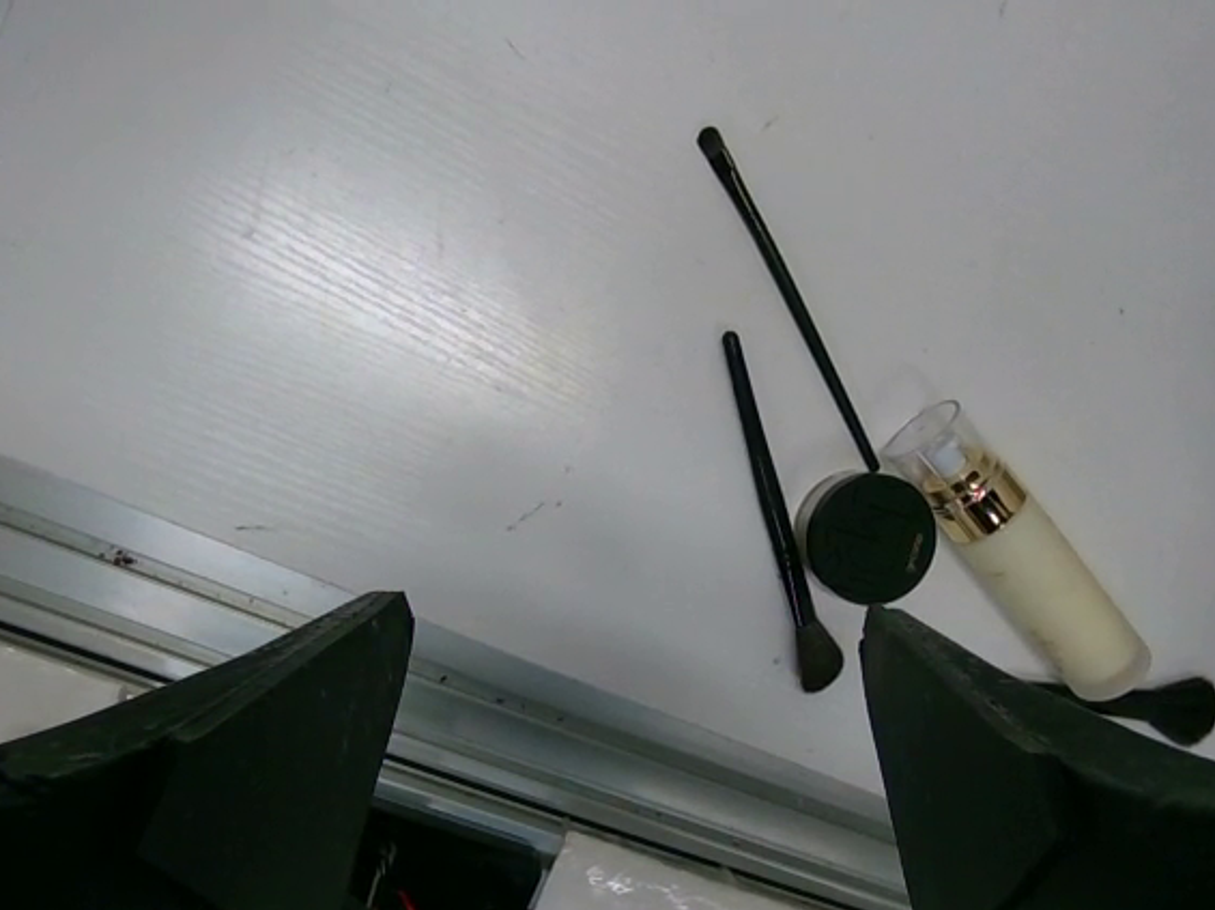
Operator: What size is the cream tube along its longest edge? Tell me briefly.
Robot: Estimated 0.171 metres.
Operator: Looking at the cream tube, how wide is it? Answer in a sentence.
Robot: I'd say 0.044 metres.
